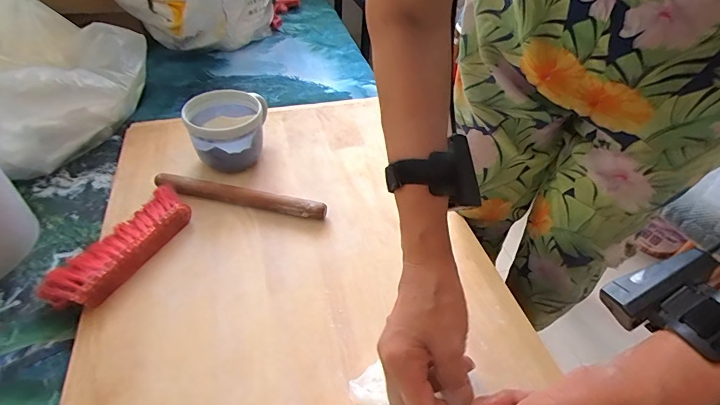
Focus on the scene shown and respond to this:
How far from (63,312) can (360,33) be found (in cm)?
132.7

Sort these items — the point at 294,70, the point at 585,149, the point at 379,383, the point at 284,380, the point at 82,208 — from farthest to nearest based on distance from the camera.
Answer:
the point at 294,70
the point at 82,208
the point at 585,149
the point at 284,380
the point at 379,383

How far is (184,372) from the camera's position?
412mm

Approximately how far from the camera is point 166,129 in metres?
0.728

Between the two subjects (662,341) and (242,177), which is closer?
(662,341)

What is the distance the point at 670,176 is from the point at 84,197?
0.792 m

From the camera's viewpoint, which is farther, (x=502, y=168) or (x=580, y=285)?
(x=580, y=285)

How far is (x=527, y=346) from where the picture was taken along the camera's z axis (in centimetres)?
45.3

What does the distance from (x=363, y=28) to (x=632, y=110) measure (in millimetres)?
1197

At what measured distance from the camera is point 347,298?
48.3 cm

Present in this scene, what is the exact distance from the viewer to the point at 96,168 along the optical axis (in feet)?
2.104

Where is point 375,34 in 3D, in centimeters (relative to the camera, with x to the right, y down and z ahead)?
(1.4, -14.3, 33.0)

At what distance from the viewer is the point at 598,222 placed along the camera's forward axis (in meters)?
0.485

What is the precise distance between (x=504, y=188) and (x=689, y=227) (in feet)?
1.100

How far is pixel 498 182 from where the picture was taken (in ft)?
1.767

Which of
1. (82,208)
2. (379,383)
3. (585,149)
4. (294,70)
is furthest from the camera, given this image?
(294,70)

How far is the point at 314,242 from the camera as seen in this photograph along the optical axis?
54.3 centimetres

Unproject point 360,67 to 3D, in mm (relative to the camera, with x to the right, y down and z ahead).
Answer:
(1, -337, 966)

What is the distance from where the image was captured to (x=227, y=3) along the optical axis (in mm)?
878

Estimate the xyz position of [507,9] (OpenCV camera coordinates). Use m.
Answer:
(0.168, -0.220, 0.443)

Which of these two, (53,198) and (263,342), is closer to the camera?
(263,342)

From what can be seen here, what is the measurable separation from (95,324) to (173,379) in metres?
0.120

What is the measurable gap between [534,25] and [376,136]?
349 mm
